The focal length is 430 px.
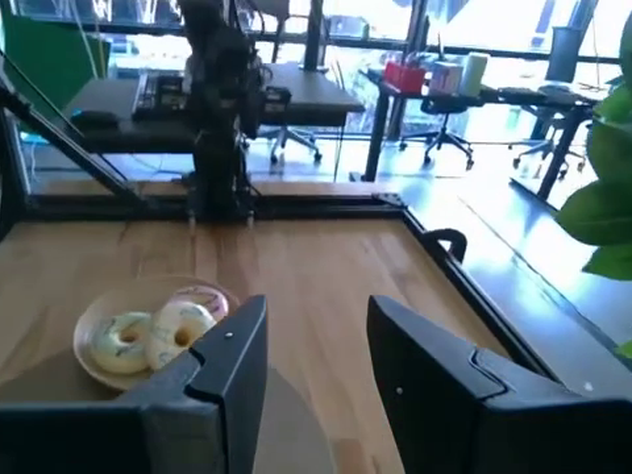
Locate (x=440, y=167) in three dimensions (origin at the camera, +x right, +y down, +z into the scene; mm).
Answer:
(1060, -594, 3759)

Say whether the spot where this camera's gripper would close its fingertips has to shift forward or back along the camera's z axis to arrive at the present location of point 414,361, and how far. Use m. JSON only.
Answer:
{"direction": "back", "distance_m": 0.031}

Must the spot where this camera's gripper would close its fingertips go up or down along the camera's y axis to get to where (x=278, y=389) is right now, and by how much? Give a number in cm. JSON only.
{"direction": "down", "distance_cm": 15.1}

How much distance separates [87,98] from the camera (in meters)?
1.14

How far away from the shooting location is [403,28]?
11.308ft

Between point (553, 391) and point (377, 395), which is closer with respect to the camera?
point (553, 391)

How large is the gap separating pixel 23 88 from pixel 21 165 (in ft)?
0.41

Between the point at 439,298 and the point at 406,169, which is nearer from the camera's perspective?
the point at 439,298

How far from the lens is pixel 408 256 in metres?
0.77

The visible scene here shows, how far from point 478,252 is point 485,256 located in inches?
1.96

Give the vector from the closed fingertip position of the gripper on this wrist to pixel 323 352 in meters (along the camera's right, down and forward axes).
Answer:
(0.006, 0.125, 0.425)

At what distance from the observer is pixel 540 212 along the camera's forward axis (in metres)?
3.15

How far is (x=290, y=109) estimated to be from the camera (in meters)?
1.08

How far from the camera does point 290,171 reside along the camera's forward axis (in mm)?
3117

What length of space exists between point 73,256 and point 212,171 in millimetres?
269

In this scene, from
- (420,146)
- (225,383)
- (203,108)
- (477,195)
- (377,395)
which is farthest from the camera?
(420,146)

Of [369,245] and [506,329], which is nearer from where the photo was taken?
[506,329]

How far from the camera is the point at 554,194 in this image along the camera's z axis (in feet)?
11.23

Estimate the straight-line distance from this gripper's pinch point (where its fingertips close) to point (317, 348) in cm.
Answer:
44.6

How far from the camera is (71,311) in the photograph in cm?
53.6

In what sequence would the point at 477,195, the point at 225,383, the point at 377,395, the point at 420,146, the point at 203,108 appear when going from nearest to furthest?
1. the point at 225,383
2. the point at 377,395
3. the point at 203,108
4. the point at 477,195
5. the point at 420,146

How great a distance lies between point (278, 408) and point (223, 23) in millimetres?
490

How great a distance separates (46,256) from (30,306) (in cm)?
12.7

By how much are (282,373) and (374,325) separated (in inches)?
16.61

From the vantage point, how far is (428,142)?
3.89 m

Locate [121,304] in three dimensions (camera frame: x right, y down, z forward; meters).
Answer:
(-0.252, 0.088, 0.535)

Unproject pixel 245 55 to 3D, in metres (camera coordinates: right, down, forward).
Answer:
(-0.093, -0.238, 0.556)
